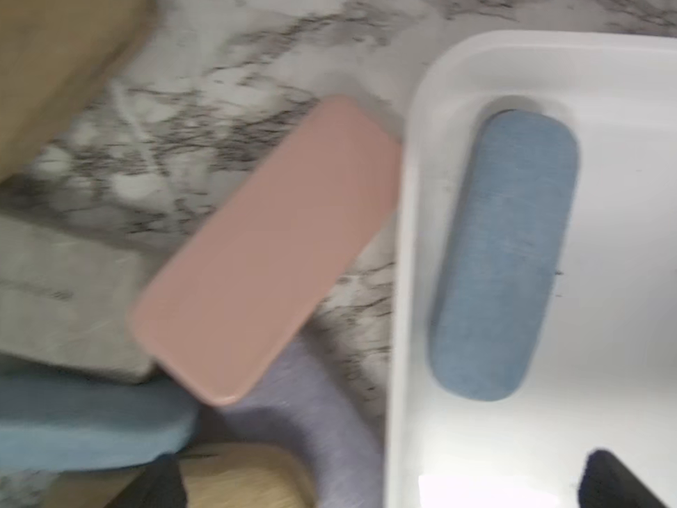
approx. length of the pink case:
15.4 cm
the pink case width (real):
6.5 cm
